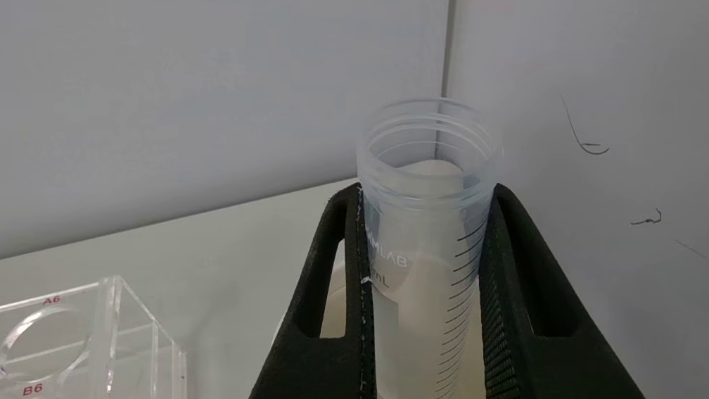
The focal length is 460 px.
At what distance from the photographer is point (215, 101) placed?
274 mm

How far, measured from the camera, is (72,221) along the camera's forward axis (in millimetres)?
303

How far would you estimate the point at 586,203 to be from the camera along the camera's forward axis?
194 millimetres

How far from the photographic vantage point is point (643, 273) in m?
0.169

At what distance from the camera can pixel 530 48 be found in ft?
0.686

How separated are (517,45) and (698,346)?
150 millimetres

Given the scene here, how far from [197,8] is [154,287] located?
0.506 ft

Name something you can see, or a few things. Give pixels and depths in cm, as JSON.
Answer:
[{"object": "empty test tube", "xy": [430, 240], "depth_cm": 11.0}]

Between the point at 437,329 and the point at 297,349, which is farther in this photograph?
the point at 437,329

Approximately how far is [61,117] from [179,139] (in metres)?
0.059

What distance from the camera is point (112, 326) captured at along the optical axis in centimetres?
17.4

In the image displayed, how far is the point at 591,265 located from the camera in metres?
0.201

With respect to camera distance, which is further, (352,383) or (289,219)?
(289,219)

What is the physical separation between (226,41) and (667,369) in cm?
25.6

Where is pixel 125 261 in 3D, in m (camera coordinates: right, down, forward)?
(-0.139, 0.038, 0.285)

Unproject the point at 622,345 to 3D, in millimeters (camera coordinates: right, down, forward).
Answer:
(118, 64, 192)

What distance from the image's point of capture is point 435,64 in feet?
0.975

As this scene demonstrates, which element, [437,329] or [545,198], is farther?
[545,198]
